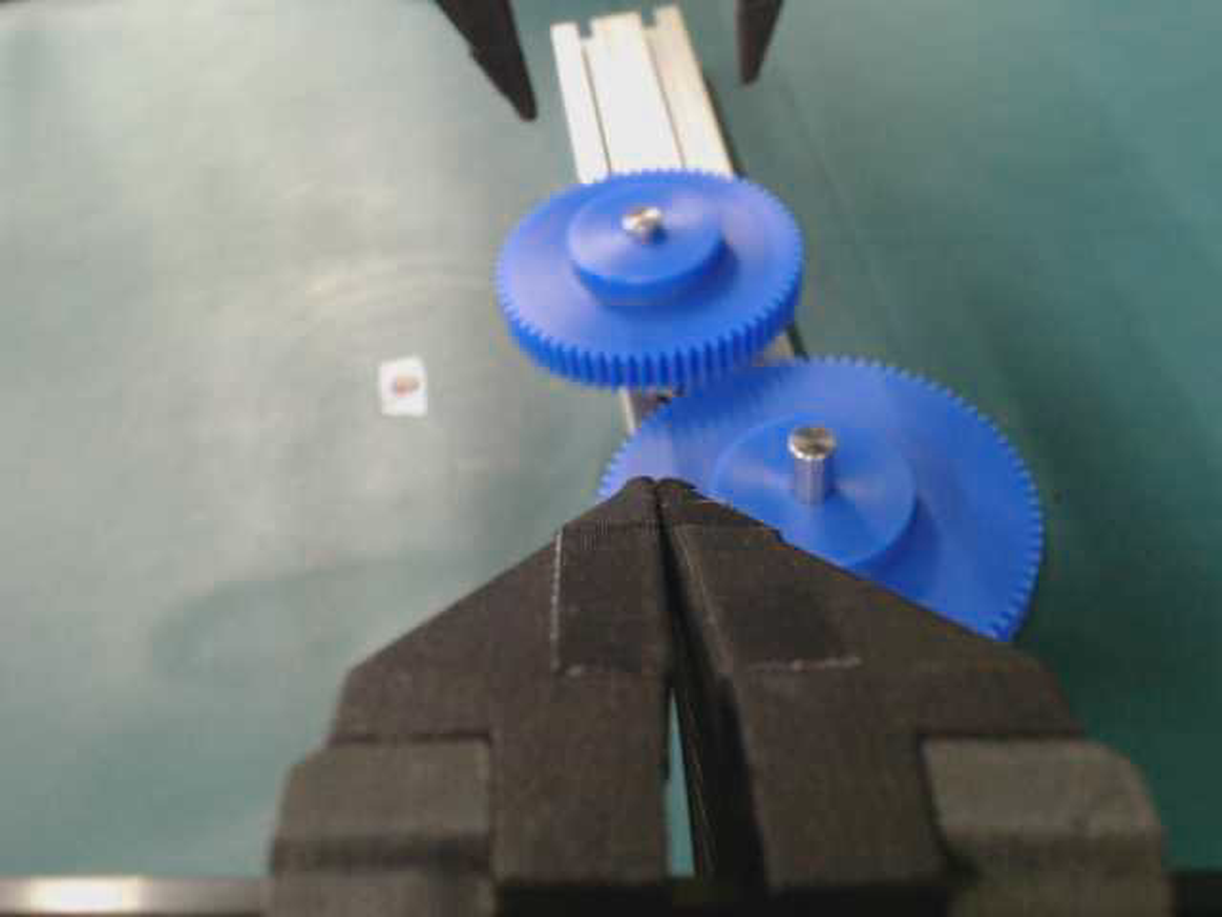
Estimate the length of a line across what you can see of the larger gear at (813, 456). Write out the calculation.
Physical size ≈ 11.8 cm
Edges: (667, 404), (1039, 537)
Size in the image = √((1039 - 667)² + (537 - 404)²) = 395 px
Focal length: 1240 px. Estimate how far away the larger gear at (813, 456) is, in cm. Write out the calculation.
Depth = focal length · physical size / size in the image = 1240 · 11.8 / 395 = 37.0 cm
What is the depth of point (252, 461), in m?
0.477
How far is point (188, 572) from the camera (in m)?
0.445
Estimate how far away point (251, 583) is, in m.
0.438
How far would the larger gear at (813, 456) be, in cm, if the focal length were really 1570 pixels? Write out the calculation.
Depth = focal length · physical size / size in the image = 1570 · 11.8 / 395 = 46.9 cm
